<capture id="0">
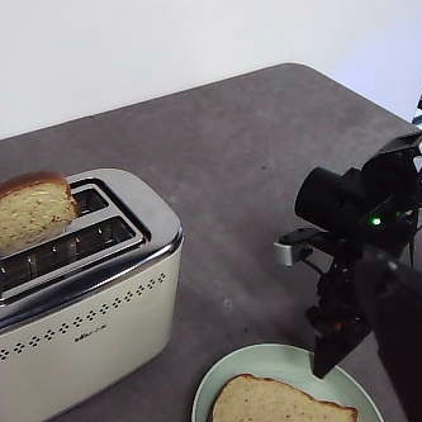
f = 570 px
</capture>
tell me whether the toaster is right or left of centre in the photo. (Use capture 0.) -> Left
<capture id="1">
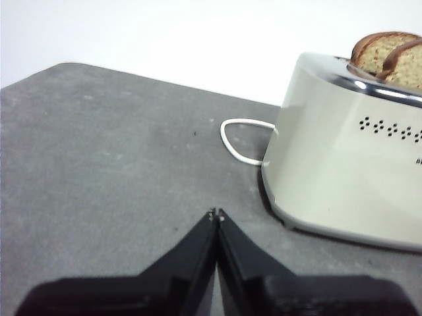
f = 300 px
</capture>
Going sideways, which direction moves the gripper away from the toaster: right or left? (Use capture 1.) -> Left
